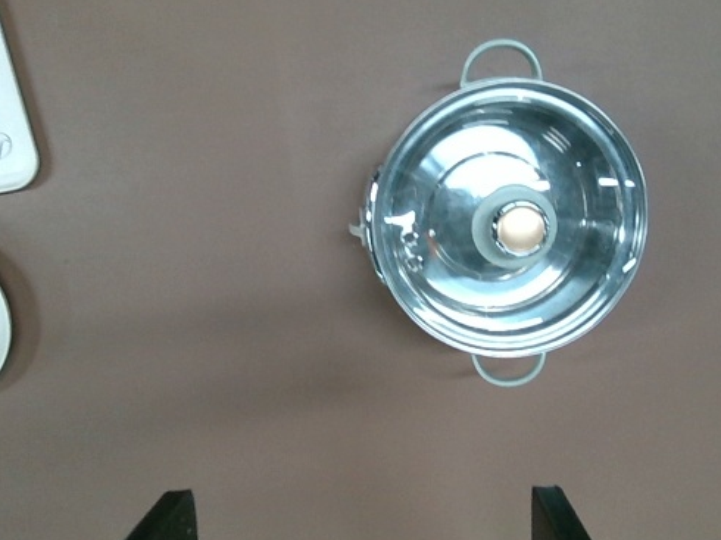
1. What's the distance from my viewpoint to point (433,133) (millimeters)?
499
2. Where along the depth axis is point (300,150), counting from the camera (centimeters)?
62.4
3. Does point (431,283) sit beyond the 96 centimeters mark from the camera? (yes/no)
no
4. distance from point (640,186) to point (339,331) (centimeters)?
34.7
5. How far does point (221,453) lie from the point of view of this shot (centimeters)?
68.2
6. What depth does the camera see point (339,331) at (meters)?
0.649
